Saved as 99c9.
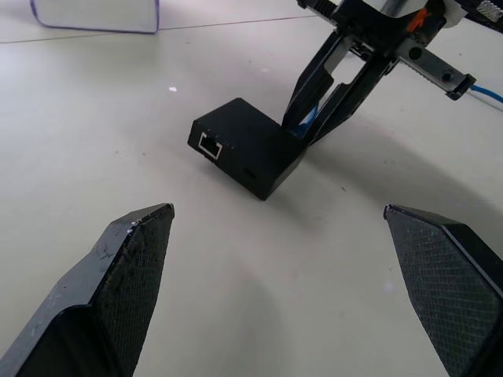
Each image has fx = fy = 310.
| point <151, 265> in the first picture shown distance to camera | 8.2 centimetres |
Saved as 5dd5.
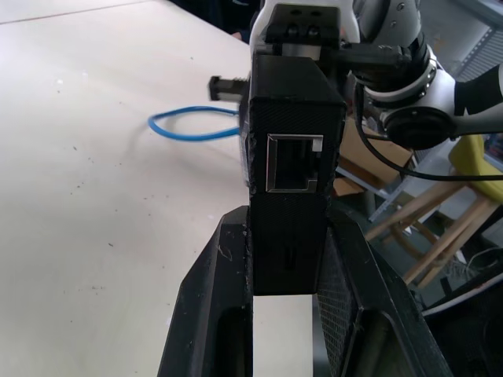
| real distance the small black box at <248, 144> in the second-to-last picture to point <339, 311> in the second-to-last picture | 9.4 centimetres |
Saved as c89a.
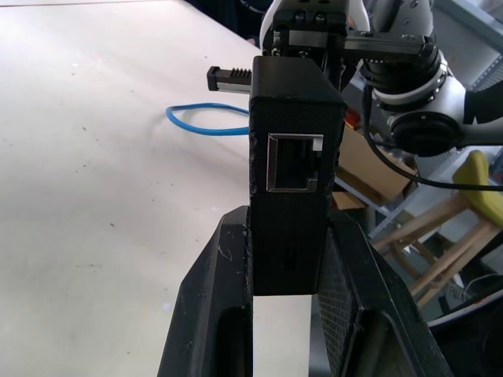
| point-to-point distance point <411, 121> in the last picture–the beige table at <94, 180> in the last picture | 27.5 centimetres |
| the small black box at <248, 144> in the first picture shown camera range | 17.0 centimetres |
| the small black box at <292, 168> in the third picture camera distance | 7.8 centimetres |
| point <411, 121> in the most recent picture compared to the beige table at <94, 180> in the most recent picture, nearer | The beige table at <94, 180> in the most recent picture |
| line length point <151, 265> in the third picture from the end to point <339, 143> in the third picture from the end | 17.6 centimetres |
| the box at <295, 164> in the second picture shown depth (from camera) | 7.8 centimetres |
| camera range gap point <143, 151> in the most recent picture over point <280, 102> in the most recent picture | 19.4 centimetres |
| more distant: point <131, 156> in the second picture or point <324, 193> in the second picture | Point <131, 156> in the second picture |
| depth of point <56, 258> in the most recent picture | 16.7 centimetres |
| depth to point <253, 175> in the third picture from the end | 16.5 centimetres |
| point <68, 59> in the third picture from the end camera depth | 23.2 centimetres |
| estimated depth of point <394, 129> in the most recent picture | 30.3 centimetres |
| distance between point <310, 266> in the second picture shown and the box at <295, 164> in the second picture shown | 3.0 centimetres |
